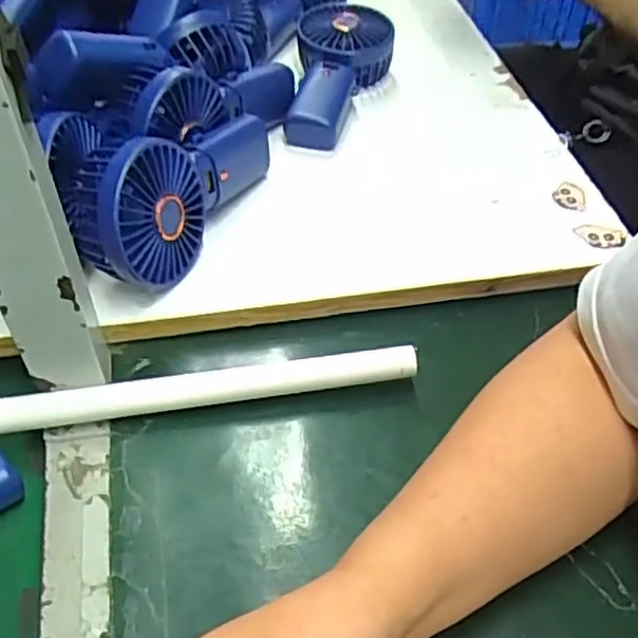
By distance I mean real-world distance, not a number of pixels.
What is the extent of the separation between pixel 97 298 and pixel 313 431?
16.5 cm

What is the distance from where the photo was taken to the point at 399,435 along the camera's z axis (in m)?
0.43

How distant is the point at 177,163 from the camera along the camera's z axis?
1.508ft

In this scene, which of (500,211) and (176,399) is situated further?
(500,211)

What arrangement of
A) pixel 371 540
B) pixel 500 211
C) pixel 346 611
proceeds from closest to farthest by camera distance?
pixel 346 611
pixel 371 540
pixel 500 211

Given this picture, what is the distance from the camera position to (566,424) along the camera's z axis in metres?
0.34

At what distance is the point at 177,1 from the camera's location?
0.63m

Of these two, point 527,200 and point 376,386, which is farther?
point 527,200

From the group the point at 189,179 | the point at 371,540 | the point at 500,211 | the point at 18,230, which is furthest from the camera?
the point at 500,211

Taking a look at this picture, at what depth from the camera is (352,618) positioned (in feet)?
0.85

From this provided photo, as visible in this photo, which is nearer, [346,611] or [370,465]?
[346,611]

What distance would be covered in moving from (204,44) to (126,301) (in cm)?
21.2

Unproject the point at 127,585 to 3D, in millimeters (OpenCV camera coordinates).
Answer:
(-97, 135, 344)

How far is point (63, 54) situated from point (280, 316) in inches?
8.10

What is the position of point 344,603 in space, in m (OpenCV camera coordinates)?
(0.010, 0.114, 0.266)

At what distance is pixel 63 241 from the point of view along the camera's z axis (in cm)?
36.6

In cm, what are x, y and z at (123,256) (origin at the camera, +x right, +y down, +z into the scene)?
(-11.4, -3.4, 43.2)

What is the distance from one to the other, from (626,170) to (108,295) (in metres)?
0.62

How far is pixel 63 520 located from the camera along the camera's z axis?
37.9 centimetres

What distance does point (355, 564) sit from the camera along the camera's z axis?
11.31 inches

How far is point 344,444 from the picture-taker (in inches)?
16.39

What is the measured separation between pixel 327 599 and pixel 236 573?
0.320 ft

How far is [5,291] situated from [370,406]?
214 mm
